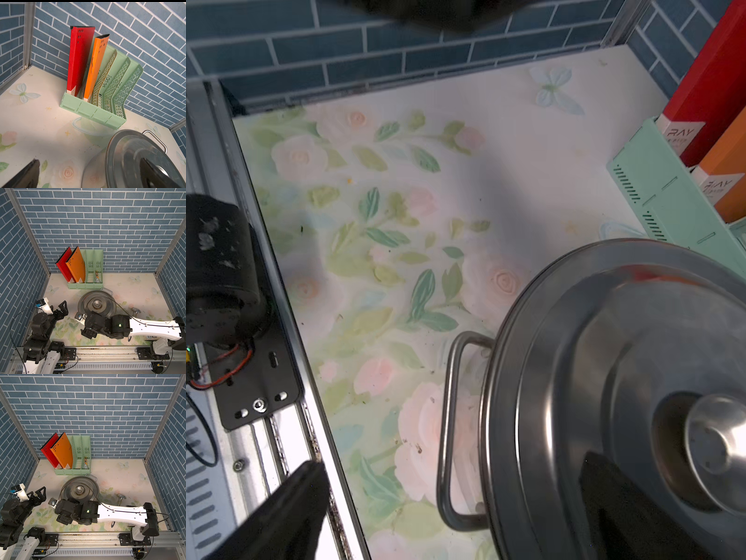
Q: Would the metal rail at (265, 437) remain out ahead of the end effector after it moves 40 centimetres forward? Reply YES or NO.
A: NO
Q: how far is the metal rail at (265, 437) off the gripper centerline, left or right? Answer in centimetres.
A: left: 17.6
